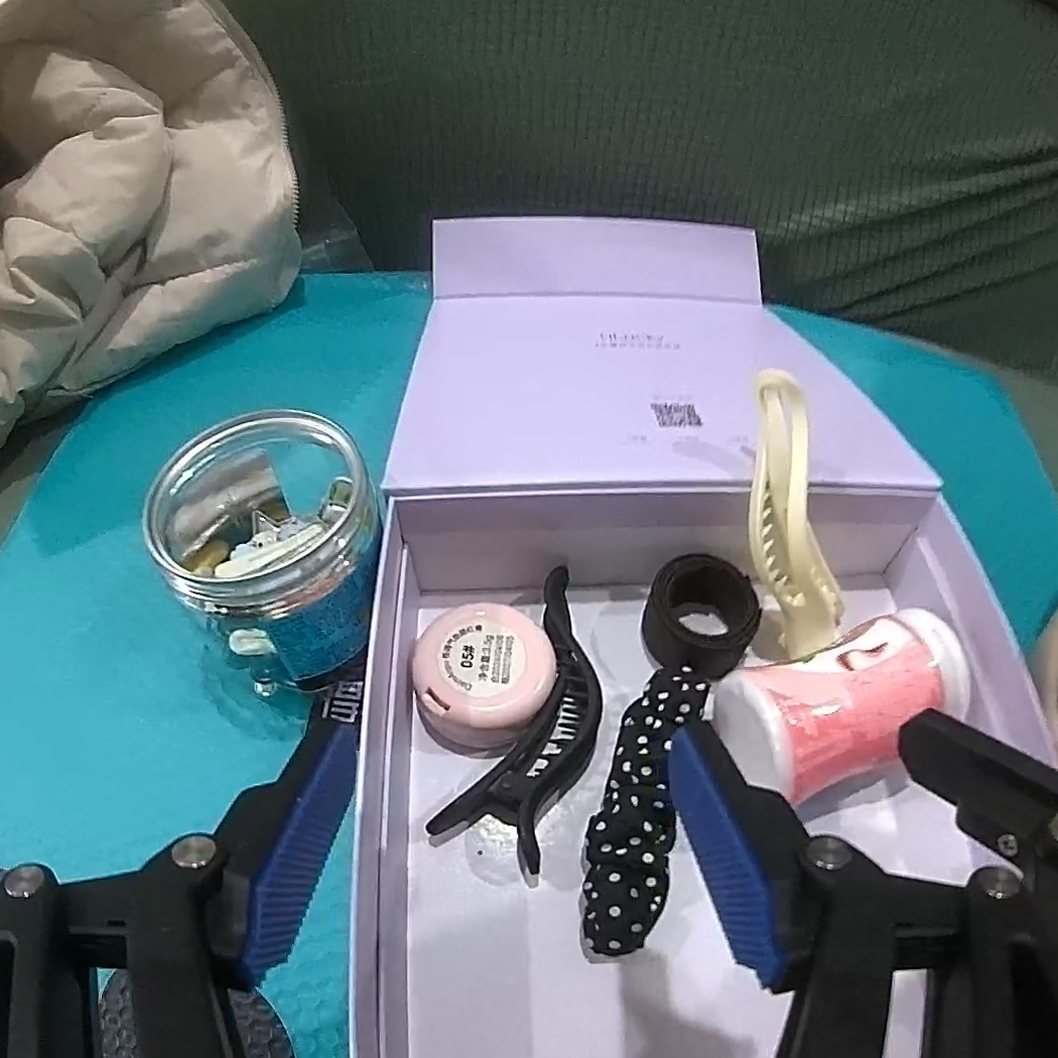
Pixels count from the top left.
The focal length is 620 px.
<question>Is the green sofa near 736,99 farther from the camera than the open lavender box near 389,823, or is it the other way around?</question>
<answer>The green sofa, it's more distant.</answer>
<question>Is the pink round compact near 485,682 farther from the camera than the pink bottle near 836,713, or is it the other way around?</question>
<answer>The pink round compact, it's more distant.</answer>
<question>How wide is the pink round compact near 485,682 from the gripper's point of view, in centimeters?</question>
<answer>I'd estimate 4.6 centimeters.</answer>
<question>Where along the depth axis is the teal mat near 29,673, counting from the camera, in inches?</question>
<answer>Its depth is about 8.3 inches.</answer>
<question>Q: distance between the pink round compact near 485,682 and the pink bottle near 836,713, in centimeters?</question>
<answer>I'd say 10.7 centimeters.</answer>
